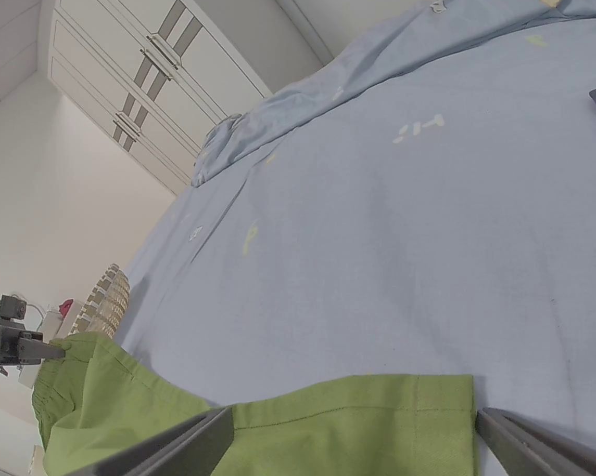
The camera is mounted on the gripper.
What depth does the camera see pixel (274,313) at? I'd say 17.8 cm.
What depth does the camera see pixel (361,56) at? I'd say 44.6 cm.
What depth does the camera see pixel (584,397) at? I'd say 4.4 cm.
